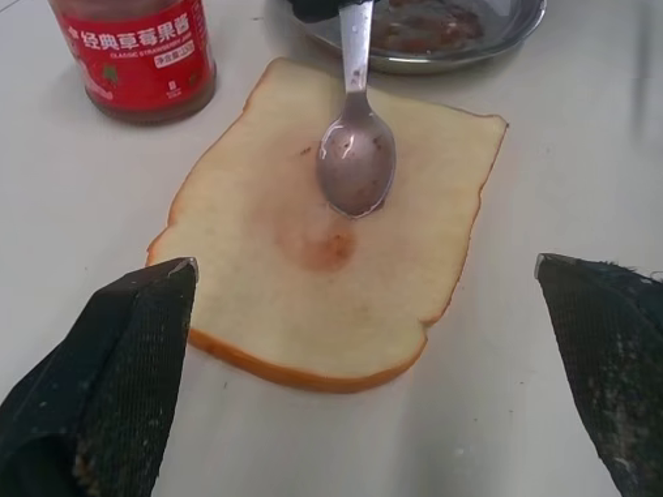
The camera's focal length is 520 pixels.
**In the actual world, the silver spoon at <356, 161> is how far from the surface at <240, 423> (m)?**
~0.092 meters

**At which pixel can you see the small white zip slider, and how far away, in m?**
No small white zip slider in view, so I can't say.

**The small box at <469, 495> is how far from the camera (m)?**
This photo doesn't show any small box.

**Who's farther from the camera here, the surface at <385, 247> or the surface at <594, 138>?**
the surface at <594, 138>

